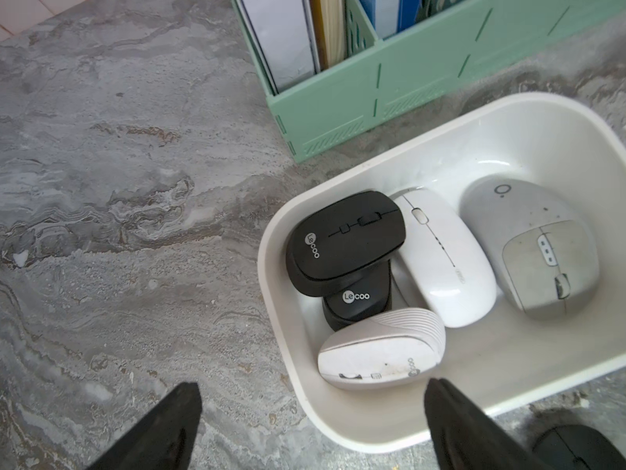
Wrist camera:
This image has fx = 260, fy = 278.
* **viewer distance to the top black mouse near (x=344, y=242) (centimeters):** 19
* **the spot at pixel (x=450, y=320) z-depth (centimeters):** 20
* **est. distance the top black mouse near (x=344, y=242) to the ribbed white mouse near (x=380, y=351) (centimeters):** 7
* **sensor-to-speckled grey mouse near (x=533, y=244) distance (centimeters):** 18
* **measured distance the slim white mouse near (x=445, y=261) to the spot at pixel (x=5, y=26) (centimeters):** 59
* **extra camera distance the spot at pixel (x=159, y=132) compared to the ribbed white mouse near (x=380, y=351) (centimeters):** 12
